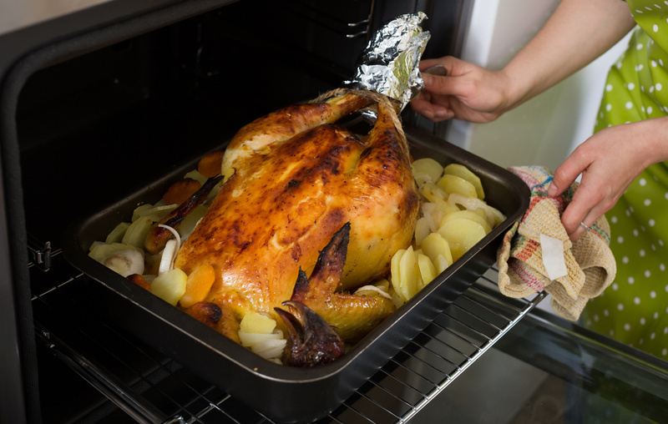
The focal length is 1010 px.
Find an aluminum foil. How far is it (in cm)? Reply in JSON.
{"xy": [393, 60], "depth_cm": 119.8}
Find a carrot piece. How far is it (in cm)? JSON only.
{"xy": [198, 285], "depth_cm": 102.2}
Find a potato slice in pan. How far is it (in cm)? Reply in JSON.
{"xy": [468, 217], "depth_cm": 117.2}
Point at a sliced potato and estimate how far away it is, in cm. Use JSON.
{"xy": [409, 274], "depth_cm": 108.7}
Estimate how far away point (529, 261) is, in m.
1.14
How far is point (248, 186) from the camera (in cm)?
109.3
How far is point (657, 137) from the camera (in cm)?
119.4
